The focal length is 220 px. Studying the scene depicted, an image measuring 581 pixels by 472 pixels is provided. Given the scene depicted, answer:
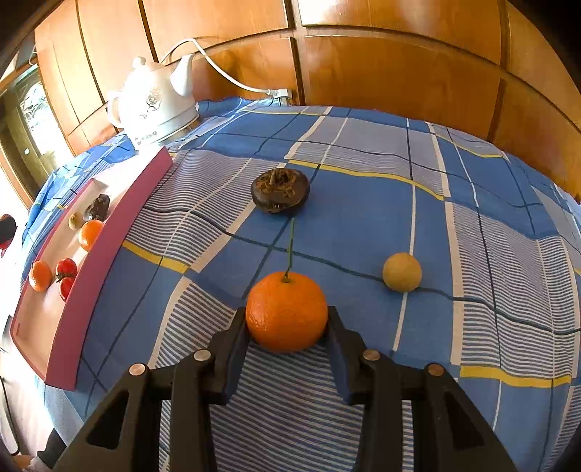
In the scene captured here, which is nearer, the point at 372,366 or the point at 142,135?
the point at 372,366

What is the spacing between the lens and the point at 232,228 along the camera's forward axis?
0.173 m

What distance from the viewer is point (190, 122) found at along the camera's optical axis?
342mm

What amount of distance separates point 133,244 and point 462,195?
325mm

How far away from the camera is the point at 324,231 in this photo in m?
0.161

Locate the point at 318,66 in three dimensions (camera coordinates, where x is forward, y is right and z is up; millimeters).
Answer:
(301, 59, 344)

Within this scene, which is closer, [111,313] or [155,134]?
[111,313]

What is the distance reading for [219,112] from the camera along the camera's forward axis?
39.6 centimetres

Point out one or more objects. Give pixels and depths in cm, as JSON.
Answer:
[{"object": "dark fruit", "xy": [279, 190], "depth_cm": 16.4}, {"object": "orange", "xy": [286, 312], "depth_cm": 9.5}, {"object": "tan longan", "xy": [402, 271], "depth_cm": 11.6}]

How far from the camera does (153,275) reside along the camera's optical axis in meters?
0.149

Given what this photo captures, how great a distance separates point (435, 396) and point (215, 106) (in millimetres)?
575

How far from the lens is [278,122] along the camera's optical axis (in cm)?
29.8

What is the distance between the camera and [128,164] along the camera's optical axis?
255mm

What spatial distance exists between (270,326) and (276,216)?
0.333 ft

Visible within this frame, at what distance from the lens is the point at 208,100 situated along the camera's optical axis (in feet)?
1.420

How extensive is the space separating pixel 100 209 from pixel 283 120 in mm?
290

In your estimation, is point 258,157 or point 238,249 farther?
point 258,157

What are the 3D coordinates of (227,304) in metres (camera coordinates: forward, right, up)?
(0.132, -0.036, -0.032)
